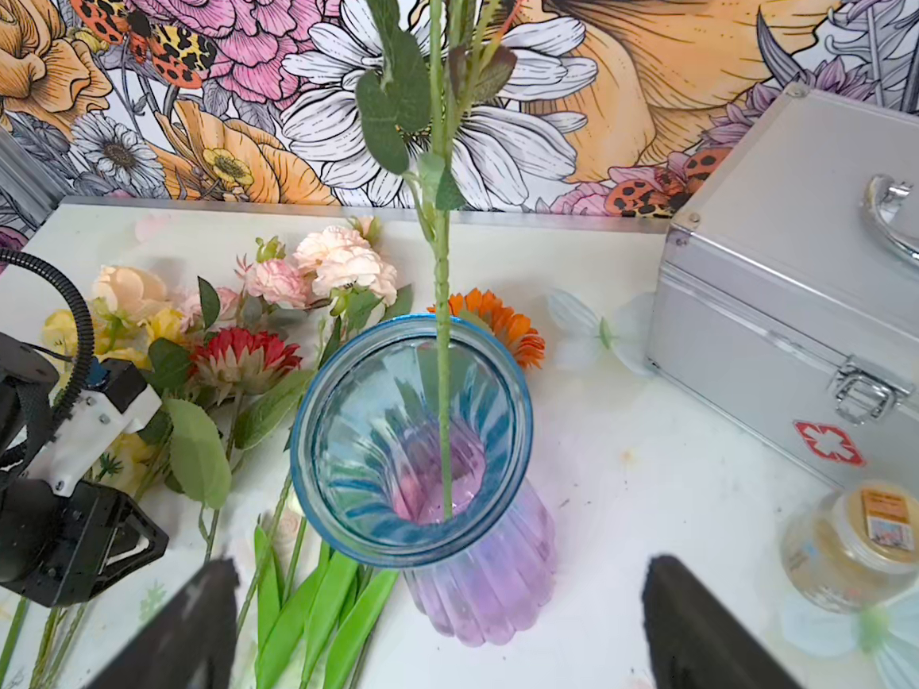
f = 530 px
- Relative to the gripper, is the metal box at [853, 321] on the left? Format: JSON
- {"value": false}
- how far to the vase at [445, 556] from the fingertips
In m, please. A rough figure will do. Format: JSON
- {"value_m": 0.11}
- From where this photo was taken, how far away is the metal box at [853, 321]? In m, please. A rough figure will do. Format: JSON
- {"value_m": 0.27}
